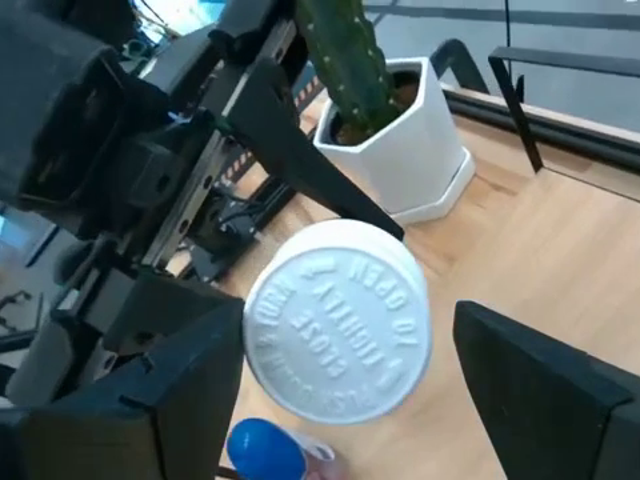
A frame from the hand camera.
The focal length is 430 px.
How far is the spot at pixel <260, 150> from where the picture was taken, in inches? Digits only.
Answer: 6.3
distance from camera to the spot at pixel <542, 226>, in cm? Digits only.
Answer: 36.8
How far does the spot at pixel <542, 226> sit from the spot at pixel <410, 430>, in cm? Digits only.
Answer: 20.1
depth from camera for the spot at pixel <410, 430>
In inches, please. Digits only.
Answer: 13.4
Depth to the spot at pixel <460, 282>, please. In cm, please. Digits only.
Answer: 38.6
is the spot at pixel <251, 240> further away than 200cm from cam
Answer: No.
